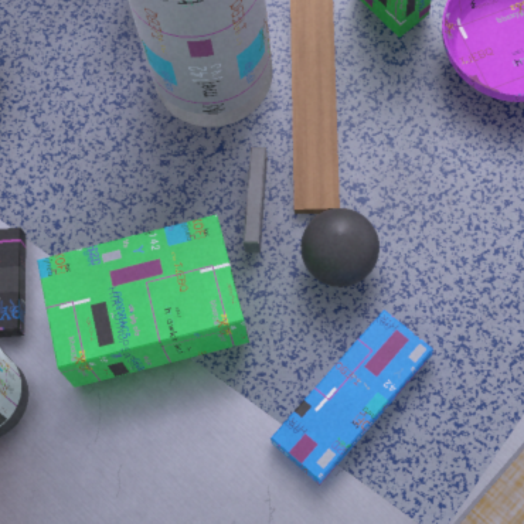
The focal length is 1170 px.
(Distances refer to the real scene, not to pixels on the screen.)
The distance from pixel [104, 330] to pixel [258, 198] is 108 millimetres.
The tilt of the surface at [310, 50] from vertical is 90°.
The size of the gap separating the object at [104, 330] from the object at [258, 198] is 9 millimetres.
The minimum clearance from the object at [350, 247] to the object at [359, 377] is 18 millimetres.
